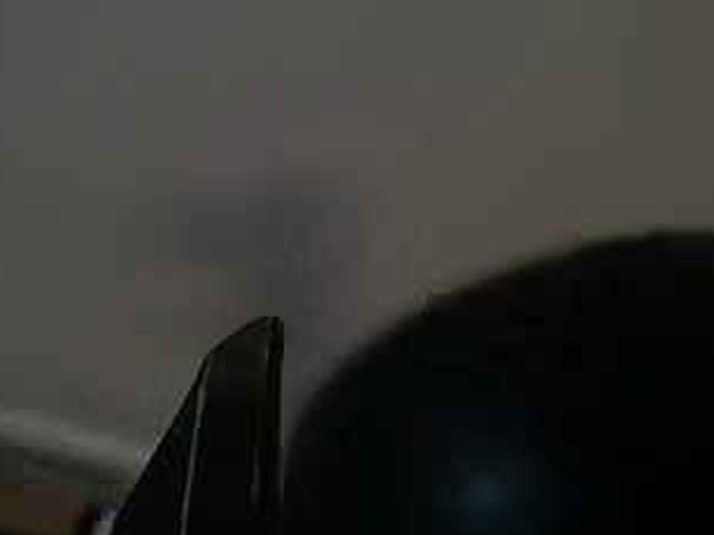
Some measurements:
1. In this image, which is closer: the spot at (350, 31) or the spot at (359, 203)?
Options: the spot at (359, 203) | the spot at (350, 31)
the spot at (350, 31)
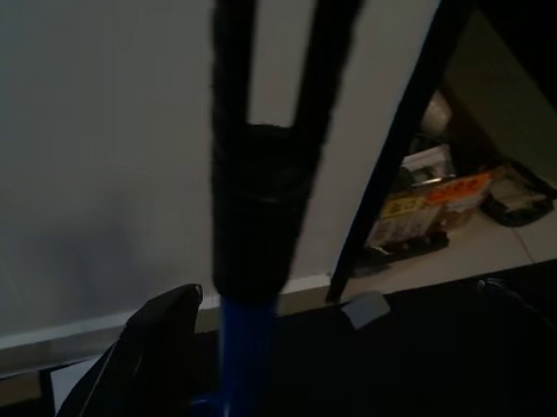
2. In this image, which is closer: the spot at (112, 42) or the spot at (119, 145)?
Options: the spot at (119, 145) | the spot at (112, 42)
the spot at (112, 42)
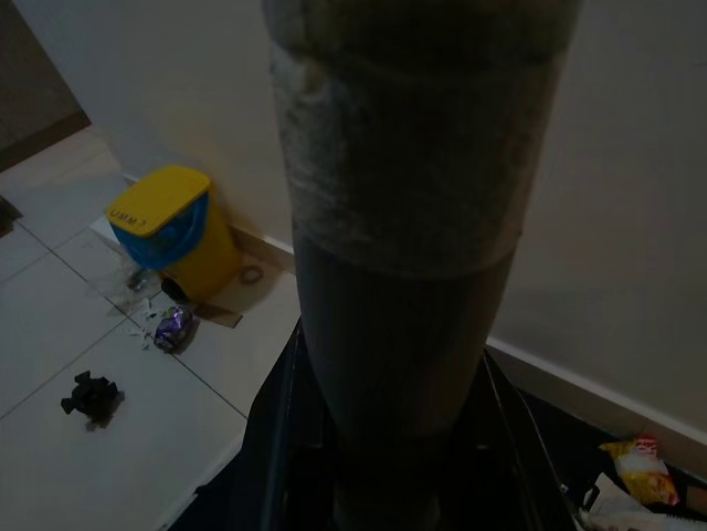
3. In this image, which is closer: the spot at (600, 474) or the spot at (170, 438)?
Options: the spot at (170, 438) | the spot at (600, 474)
the spot at (600, 474)
